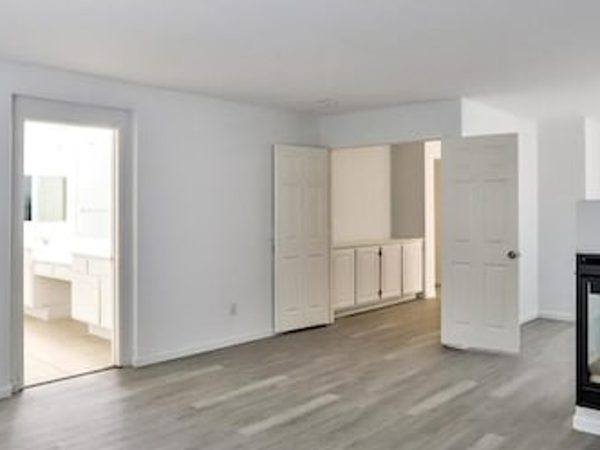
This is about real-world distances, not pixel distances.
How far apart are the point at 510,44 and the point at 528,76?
106 centimetres

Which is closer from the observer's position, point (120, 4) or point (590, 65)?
point (120, 4)

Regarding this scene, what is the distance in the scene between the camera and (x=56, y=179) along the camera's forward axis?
25.5ft

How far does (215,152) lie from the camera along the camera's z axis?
588 cm

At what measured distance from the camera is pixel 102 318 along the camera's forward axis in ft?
20.1

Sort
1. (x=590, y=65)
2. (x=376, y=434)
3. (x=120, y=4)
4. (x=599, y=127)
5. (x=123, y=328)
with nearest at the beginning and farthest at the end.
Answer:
(x=120, y=4)
(x=376, y=434)
(x=590, y=65)
(x=123, y=328)
(x=599, y=127)

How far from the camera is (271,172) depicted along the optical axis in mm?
6420

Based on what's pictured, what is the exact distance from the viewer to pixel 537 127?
7106 mm

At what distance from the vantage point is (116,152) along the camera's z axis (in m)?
5.17

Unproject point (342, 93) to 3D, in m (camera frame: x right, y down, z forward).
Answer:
(0.39, -1.21, 5.47)

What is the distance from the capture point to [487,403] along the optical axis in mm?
4178

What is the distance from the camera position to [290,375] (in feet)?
16.2

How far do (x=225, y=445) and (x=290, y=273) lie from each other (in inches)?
123

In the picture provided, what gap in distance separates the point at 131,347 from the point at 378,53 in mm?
3211

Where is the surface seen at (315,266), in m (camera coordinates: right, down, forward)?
(0.18, 0.46, 6.81)

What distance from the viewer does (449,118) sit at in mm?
5764

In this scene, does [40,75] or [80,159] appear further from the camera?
[80,159]

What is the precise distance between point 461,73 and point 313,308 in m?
3.26

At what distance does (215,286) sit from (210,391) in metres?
1.50

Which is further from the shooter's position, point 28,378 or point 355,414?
point 28,378

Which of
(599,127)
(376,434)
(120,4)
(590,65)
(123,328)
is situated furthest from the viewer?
(599,127)

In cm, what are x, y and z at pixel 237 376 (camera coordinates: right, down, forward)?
(-49, 121, 492)

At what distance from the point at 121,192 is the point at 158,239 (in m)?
0.53
